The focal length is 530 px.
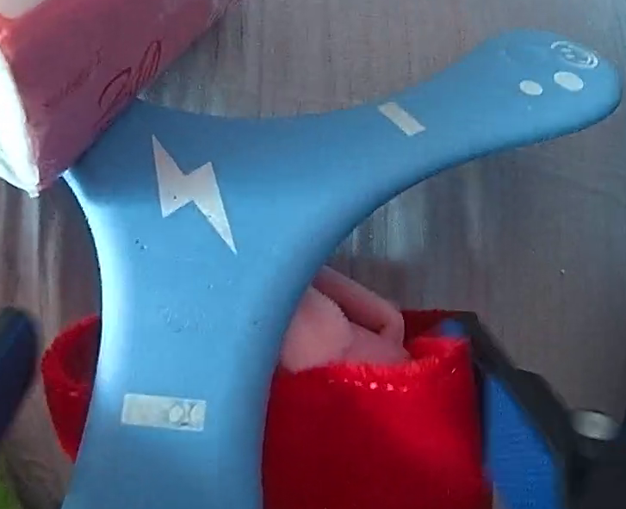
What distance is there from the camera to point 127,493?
0.260 feet

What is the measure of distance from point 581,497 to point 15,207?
0.172 meters

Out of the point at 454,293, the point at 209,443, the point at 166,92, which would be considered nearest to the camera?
the point at 209,443

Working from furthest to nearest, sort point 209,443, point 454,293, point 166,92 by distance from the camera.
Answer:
point 454,293
point 166,92
point 209,443

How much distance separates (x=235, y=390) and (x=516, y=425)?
0.052 metres

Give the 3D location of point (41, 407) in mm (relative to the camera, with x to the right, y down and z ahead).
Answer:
(-85, 53, 152)

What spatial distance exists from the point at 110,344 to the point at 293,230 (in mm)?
43

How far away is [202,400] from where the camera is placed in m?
0.089

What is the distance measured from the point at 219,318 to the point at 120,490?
3.6cm

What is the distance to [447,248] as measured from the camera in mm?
199

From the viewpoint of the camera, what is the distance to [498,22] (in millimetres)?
217

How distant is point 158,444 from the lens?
84mm

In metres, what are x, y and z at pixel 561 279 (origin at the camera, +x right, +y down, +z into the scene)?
(0.109, 0.014, 0.214)

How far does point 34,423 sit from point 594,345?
229 millimetres

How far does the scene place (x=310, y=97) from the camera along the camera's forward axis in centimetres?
18.8

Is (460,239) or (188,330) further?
(460,239)

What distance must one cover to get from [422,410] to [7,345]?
0.267 feet

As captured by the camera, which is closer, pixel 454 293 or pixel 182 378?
pixel 182 378

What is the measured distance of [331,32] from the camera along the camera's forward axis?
0.193 m

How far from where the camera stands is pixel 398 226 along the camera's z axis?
7.62 inches

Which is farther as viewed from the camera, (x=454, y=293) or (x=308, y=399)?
(x=454, y=293)

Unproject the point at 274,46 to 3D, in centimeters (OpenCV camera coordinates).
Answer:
(-1.3, -7.7, 18.6)

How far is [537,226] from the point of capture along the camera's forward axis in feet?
0.697
